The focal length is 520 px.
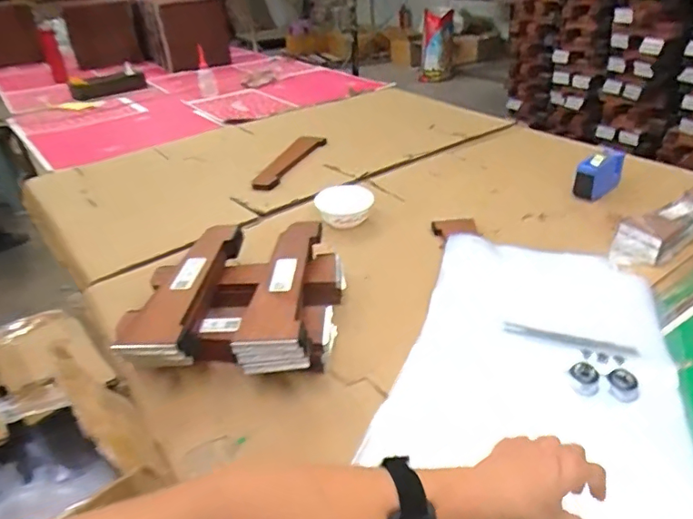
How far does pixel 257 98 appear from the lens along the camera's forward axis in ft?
5.957

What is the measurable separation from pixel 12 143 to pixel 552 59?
229.4 centimetres

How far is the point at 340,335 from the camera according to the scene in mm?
746

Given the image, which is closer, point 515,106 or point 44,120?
point 44,120

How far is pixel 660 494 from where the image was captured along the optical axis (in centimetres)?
50.9

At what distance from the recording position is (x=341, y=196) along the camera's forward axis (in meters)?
1.016

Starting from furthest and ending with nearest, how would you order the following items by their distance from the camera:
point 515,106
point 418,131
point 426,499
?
point 515,106
point 418,131
point 426,499

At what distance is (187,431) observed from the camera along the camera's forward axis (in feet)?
2.088

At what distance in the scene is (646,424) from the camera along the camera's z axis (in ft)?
1.906

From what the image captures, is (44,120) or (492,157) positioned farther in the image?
(44,120)

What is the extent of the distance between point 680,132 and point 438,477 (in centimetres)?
174.9

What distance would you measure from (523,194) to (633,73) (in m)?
1.035

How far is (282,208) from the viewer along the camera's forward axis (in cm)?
109.0

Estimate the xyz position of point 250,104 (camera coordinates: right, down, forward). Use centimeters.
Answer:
(-32.9, -53.2, 179.5)

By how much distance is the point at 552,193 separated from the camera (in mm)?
1050

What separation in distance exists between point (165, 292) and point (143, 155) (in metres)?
0.749

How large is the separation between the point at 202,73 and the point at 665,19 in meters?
1.581

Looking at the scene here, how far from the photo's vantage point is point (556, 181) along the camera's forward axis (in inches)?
42.54

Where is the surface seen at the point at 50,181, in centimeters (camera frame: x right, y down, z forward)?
(-69.7, -18.6, 125.3)

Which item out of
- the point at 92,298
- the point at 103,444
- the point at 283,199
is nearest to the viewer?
the point at 103,444

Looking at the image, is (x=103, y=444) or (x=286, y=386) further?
(x=286, y=386)

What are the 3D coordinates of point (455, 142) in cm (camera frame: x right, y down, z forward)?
(28.5, -30.4, 133.8)

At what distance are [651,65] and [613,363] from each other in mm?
1430
